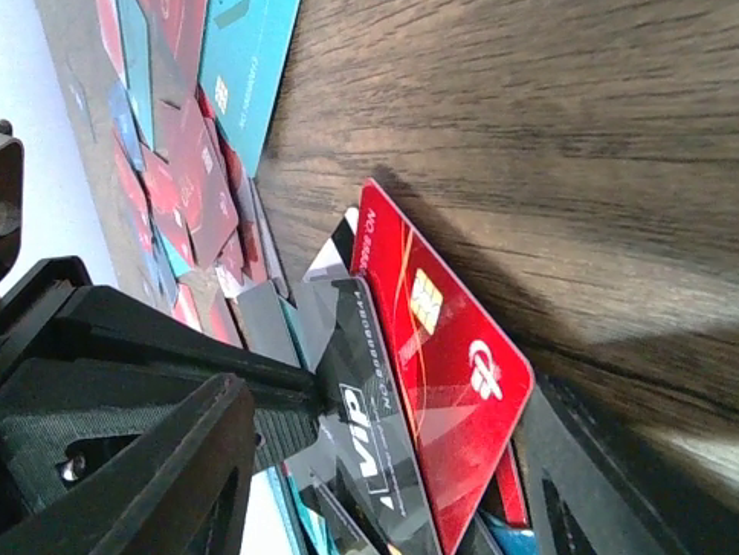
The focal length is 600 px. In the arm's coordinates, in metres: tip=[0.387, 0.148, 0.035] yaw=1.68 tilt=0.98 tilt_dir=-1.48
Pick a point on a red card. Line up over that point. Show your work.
Red card: at (463, 373)
Spot straight below the gripper: (468, 371)
Offset right in the picture ≈ -0.002 m
Offset up in the picture ≈ -0.002 m
Picture right, in the arm's axes = (cos(yaw), sin(yaw)) = (cos(1.68), sin(1.68)) = (-0.109, 0.994)
Picture up, in the arm's axes = (-sin(yaw), cos(yaw)) = (-0.994, -0.109)
Move = offset right × picture right + offset up × picture up = -0.002 × (-0.109, 0.994) + (-0.002) × (-0.994, -0.109) = (0.002, -0.002) m
New position = tip + move = (0.387, 0.148) + (0.002, -0.002) = (0.389, 0.146) m
Length of the move = √(0.002² + (-0.002)²) = 0.003 m
Lined up already (within 0.02 m)? 0.003 < 0.02, so yes
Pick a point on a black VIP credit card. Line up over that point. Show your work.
Black VIP credit card: at (374, 476)
Spot straight below the gripper: (468, 371)
Offset right in the picture ≈ -0.031 m
Offset up in the picture ≈ -0.056 m
Picture right, in the arm's axes = (cos(yaw), sin(yaw)) = (cos(1.68), sin(1.68)) = (-0.109, 0.994)
Picture up, in the arm's axes = (-sin(yaw), cos(yaw)) = (-0.994, -0.109)
Move = offset right × picture right + offset up × picture up = -0.031 × (-0.109, 0.994) + (-0.056) × (-0.994, -0.109) = (0.059, -0.025) m
New position = tip + move = (0.387, 0.148) + (0.059, -0.025) = (0.446, 0.123) m
Length of the move = √(0.059² + (-0.025)²) = 0.064 m
Lined up already (within 0.02 m)? 0.064 ≥ 0.02, so no
